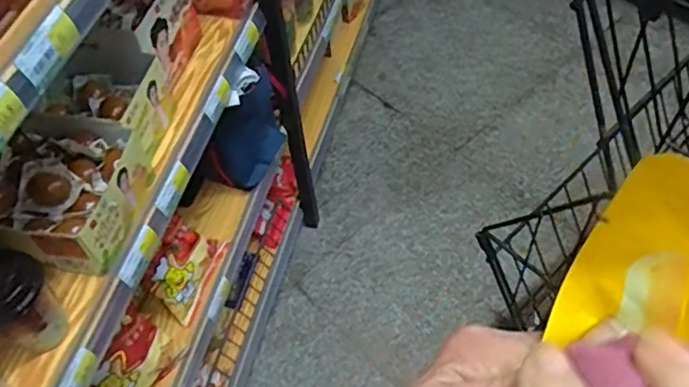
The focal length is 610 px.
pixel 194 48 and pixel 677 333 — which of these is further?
pixel 194 48

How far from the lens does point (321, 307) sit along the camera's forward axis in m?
1.484

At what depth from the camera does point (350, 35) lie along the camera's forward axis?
75.96 inches

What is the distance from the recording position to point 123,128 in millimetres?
766

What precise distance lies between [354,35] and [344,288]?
0.862m

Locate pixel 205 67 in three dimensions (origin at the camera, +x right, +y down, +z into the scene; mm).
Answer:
(-226, -205, 992)

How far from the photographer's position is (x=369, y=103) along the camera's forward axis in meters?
1.954

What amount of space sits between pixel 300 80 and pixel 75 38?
85.7 cm

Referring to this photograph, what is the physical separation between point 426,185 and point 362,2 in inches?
27.39

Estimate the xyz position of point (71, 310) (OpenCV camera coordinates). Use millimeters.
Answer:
(-324, 139, 728)

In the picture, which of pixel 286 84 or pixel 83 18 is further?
pixel 286 84

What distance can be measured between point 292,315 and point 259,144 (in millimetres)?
462

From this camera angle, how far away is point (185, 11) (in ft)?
3.115

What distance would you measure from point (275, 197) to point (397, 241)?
0.326 m

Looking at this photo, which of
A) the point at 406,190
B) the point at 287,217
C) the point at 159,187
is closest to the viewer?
the point at 159,187

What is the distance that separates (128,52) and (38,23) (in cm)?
29.8

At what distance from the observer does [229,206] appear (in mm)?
1189

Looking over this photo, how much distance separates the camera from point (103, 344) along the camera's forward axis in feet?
2.401

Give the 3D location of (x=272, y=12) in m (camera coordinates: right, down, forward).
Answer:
(-0.128, -0.323, 1.090)

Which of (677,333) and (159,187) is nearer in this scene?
(677,333)

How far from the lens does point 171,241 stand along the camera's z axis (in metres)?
1.014

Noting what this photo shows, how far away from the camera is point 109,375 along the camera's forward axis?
89.8 cm

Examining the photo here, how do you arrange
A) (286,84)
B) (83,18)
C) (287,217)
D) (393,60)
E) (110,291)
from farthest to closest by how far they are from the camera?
(393,60)
(287,217)
(286,84)
(110,291)
(83,18)
